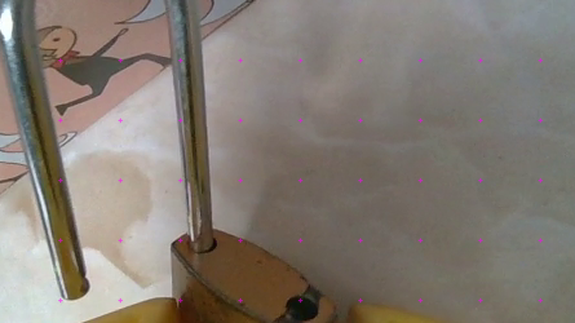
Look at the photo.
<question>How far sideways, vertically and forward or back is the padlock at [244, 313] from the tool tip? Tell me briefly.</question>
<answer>It needs 5 mm left, 15 mm up and 13 mm back.</answer>
